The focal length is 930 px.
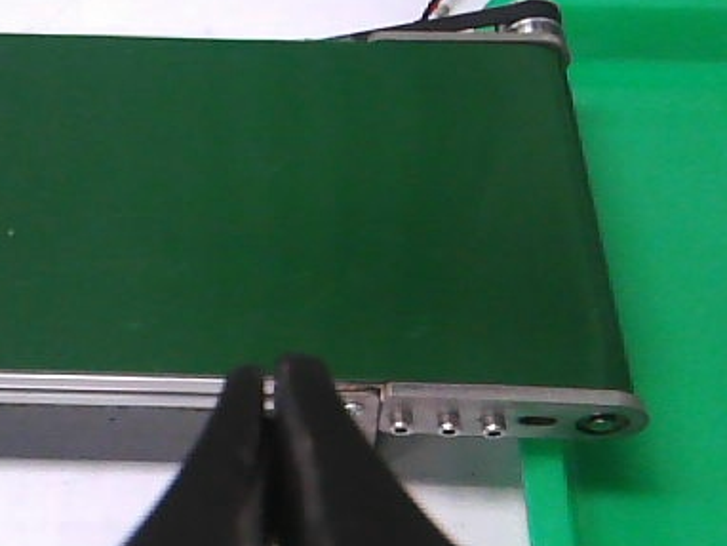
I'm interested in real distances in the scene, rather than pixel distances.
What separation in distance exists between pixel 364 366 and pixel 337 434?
0.202m

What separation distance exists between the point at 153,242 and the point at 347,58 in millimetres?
112

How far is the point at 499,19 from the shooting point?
386 millimetres

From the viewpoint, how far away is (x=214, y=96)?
350 mm

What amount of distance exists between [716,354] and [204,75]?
224 mm

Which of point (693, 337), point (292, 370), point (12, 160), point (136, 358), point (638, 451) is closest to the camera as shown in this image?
point (292, 370)

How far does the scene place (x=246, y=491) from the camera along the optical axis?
8.5 centimetres

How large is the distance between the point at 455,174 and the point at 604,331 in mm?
74

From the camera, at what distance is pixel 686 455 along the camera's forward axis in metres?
0.358

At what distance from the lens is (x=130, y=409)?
29.6 centimetres

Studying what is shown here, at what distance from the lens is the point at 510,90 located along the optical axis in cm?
36.2

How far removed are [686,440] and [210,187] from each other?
0.635 feet

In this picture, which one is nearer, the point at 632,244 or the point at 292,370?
the point at 292,370

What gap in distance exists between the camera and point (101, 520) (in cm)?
33.0

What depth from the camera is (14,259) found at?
305 millimetres

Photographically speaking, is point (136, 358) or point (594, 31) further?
point (594, 31)

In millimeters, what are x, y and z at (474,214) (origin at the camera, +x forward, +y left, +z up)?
(330, -38, 21)

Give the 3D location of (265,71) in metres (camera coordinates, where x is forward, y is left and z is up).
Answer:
(0.359, 0.038, 0.079)

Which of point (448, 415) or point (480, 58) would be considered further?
point (480, 58)

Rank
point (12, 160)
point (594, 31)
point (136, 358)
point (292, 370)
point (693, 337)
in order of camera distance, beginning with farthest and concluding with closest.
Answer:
point (594, 31)
point (693, 337)
point (12, 160)
point (136, 358)
point (292, 370)

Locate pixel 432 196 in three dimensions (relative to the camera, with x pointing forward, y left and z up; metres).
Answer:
(0.333, -0.024, 0.027)

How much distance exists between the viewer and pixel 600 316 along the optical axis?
0.312 m
